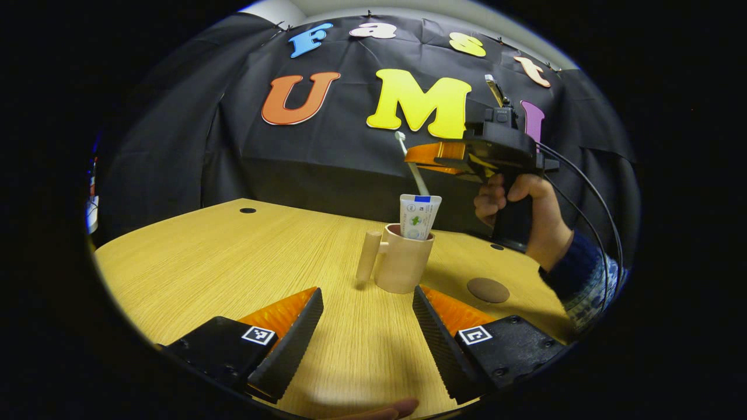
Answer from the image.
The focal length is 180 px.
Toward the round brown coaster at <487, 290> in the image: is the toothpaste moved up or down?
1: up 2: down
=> 2: down
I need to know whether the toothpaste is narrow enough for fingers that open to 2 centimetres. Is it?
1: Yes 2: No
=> 2: No
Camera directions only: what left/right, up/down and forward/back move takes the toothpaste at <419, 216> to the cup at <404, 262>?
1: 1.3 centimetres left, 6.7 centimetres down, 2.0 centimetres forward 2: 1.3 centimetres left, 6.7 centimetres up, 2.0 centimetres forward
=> 1: 1.3 centimetres left, 6.7 centimetres down, 2.0 centimetres forward
